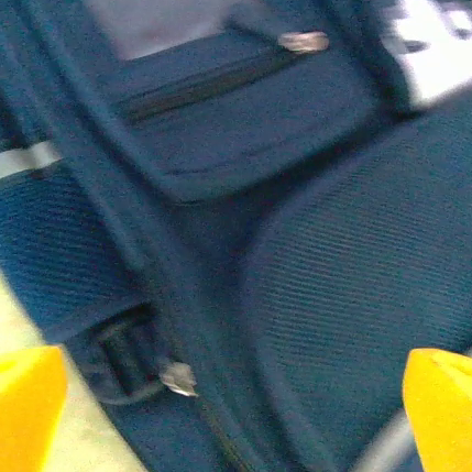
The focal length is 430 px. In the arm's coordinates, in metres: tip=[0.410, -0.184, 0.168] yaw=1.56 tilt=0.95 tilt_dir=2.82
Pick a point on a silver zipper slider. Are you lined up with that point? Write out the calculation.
Silver zipper slider: at (298, 42)
Where the gripper would land, going straight down: (139, 357)
Offset right in the picture ≈ 0.049 m
Offset up in the picture ≈ 0.140 m
Picture right, in the arm's axes = (cos(yaw), sin(yaw)) = (cos(1.56), sin(1.56)) = (0.011, 1.000)
Picture up, in the arm's axes = (-sin(yaw), cos(yaw)) = (-1.000, 0.011)
Move = offset right × picture right + offset up × picture up = 0.049 × (0.011, 1.000) + 0.140 × (-1.000, 0.011) = (-0.139, 0.051) m
Goal = tip + move = (0.410, -0.184) + (-0.139, 0.051) = (0.271, -0.133) m
Distance to move = √((-0.139)² + 0.051²) = 0.148 m
Lined up (within 0.02 m)? 0.148 ≥ 0.02, so no
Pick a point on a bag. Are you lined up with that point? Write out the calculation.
Bag: at (256, 172)
Where the gripper would land, going straight down: (139, 357)
Offset right in the picture ≈ 0.029 m
Offset up in the picture ≈ 0.069 m
Picture right, in the arm's axes = (cos(yaw), sin(yaw)) = (cos(1.56), sin(1.56)) = (0.011, 1.000)
Picture up, in the arm's axes = (-sin(yaw), cos(yaw)) = (-1.000, 0.011)
Move = offset right × picture right + offset up × picture up = 0.029 × (0.011, 1.000) + 0.069 × (-1.000, 0.011) = (-0.069, 0.030) m
Goal = tip + move = (0.410, -0.184) + (-0.069, 0.030) = (0.341, -0.154) m
Distance to move = √((-0.069)² + 0.030²) = 0.075 m
Lined up (within 0.02 m)? 0.075 ≥ 0.02, so no
